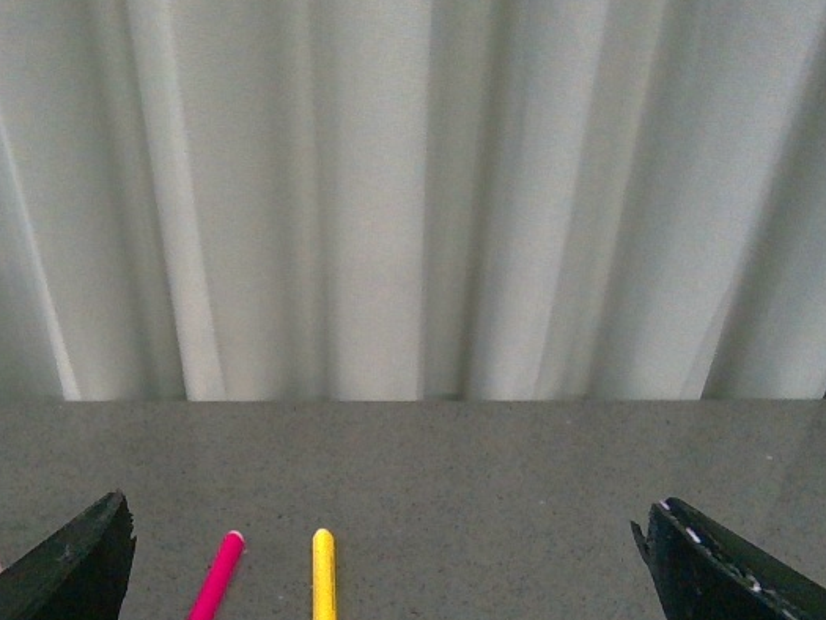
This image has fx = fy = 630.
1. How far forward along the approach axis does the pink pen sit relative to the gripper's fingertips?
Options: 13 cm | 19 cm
19 cm
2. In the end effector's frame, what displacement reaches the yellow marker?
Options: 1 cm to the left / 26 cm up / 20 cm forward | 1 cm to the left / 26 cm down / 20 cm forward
1 cm to the left / 26 cm down / 20 cm forward
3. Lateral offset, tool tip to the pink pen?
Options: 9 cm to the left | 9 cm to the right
9 cm to the left
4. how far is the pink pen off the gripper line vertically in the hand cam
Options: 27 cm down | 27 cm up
27 cm down
